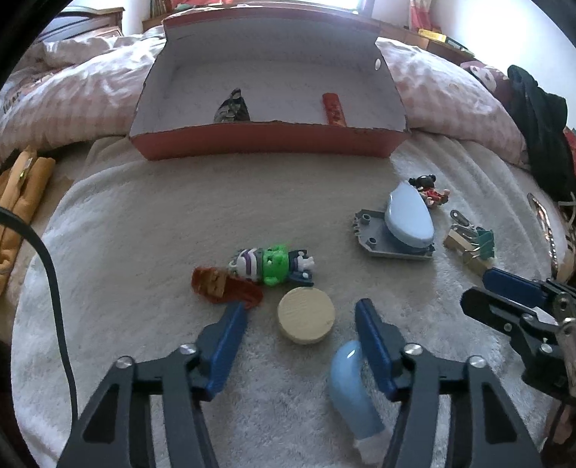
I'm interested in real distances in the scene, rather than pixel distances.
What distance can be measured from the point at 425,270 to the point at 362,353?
8.9 centimetres

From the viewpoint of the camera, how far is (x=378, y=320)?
0.302 ft

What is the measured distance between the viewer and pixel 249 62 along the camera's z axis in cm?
25.7

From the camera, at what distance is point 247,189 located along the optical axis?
7.41 inches

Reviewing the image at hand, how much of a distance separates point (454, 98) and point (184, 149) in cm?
42.3

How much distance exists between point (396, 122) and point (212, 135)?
194 millimetres

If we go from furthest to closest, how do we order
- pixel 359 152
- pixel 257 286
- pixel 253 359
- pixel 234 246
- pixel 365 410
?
pixel 359 152 → pixel 234 246 → pixel 257 286 → pixel 253 359 → pixel 365 410

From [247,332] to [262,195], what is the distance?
0.108 meters

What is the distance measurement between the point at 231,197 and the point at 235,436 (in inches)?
6.49

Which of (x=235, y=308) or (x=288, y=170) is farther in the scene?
(x=288, y=170)

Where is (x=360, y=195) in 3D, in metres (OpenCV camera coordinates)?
(0.063, -0.034, 0.195)

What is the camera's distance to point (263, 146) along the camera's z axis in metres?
0.214

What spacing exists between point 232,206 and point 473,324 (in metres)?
0.205

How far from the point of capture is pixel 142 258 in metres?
0.142

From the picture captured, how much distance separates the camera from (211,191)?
0.609 ft

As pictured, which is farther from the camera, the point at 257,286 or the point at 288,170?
the point at 288,170

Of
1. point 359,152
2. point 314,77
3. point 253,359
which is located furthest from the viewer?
point 314,77

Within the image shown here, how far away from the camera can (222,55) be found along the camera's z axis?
24.1 centimetres

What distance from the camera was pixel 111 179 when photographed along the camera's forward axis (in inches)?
7.56

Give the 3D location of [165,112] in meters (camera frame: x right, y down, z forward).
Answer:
(-0.149, -0.147, 0.227)

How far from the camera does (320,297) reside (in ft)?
0.401

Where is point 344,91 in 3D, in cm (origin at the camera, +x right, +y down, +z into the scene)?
(7.3, -19.0, 26.1)

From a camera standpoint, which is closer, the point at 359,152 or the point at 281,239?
the point at 281,239
